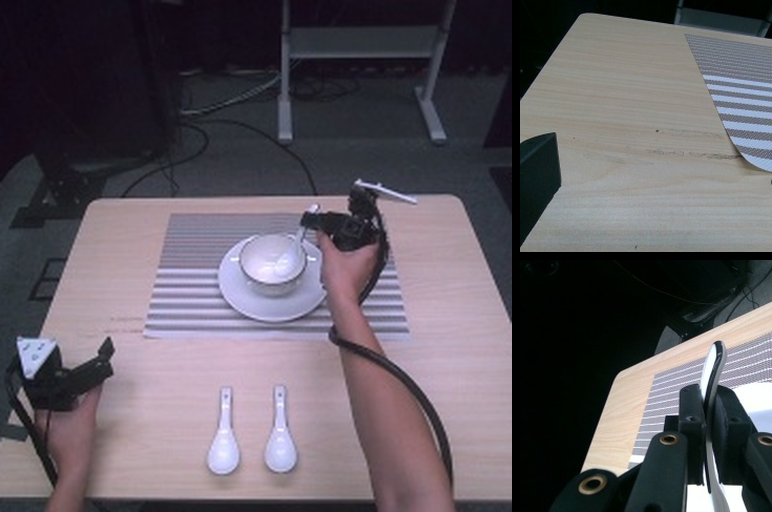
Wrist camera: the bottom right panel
### Depth to the spoon at 713,372, please. No need to be exact. Say it as you would aloud.
Three inches.

### So how far is pixel 580,402 from the spoon at 713,372? No need to be exact. Say it as you would aloud.
Forty-four inches.

### Is the gap between the camera and pixel 618,327 smaller than 100 inches? Reply YES or NO.
YES.

### In terms of distance to the camera, which is greater: pixel 732,441 or pixel 627,430?
Pixel 627,430.

### Can you tell me which is farther away, pixel 580,402 or pixel 635,372?
Pixel 580,402.

